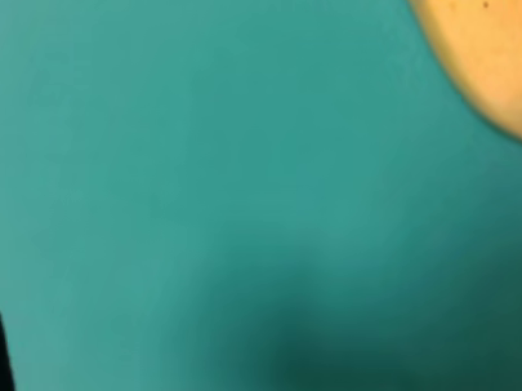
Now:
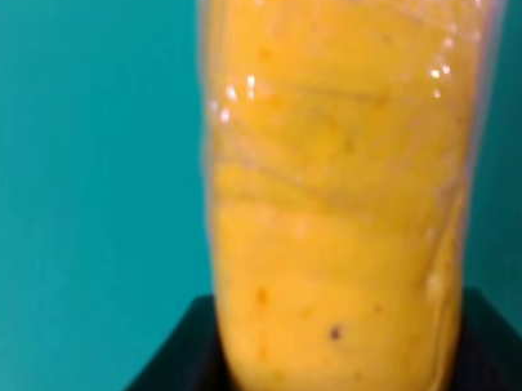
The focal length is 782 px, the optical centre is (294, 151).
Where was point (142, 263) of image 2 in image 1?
[255, 202]
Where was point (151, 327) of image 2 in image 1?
[243, 276]
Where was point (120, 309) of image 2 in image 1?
[216, 247]
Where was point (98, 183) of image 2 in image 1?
[234, 98]
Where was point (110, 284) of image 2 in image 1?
[213, 216]
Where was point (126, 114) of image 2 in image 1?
[290, 27]
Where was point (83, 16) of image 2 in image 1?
out of view
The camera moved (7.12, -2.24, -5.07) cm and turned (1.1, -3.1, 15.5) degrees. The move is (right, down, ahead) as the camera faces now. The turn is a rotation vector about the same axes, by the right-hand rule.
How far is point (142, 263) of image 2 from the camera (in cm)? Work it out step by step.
Same point in image 1: (255, 202)
Lens distortion: small
Without the rotation = (255, 202) rotated by (-1.1, 3.1, -15.5) degrees = (314, 220)
Disparity in x = 314 - 142 = 172 px
Pixels from centre = 314 - 294 = 20 px
Depth = (focal length * move right - pixels from centre * move ahead) / disparity = (782 * 7.12 - 20 * (-5.07)) / 172 = (5567.84 - (-101.4)) / 172 = 5669.24 / 172 = 33.0 cm
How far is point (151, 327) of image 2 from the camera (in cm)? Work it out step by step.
Same point in image 1: (243, 276)
Lens distortion: small
Without the rotation = (243, 276) rotated by (-1.1, 3.1, -15.5) degrees = (322, 295)
Disparity in x = 322 - 151 = 171 px
Pixels from centre = 322 - 294 = 28 px
Depth = (focal length * move right - pixels from centre * move ahead) / disparity = (782 * 7.12 - 28 * (-5.07)) / 171 = (5567.84 - (-141.96)) / 171 = 5709.8 / 171 = 33.4 cm
